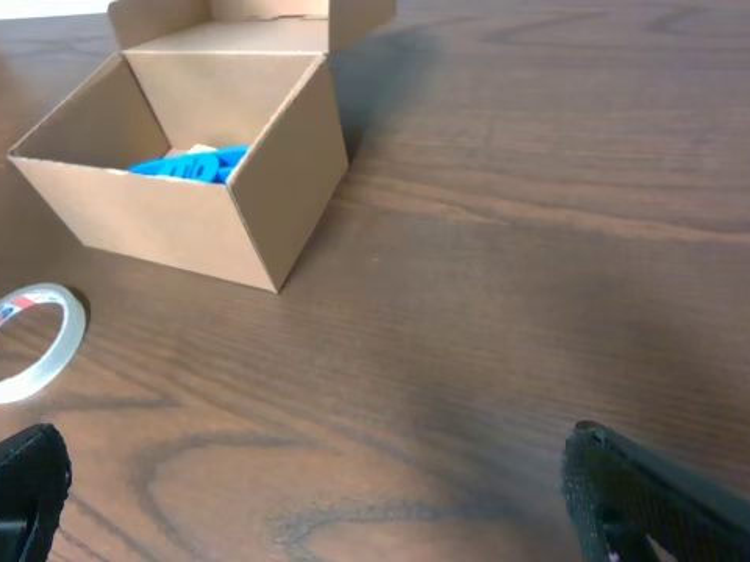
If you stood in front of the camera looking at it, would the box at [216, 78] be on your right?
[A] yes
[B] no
A

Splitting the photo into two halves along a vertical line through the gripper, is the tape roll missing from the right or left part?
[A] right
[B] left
A

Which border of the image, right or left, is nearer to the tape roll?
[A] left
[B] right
A

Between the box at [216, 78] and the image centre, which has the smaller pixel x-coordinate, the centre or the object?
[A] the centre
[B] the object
B

